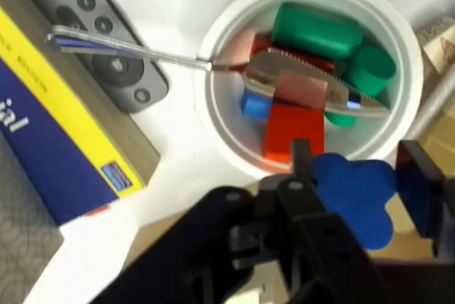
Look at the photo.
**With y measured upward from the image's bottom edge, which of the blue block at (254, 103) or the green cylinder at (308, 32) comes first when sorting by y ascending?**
the blue block

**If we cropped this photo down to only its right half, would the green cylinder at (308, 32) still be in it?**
yes

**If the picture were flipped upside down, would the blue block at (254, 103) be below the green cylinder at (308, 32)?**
no

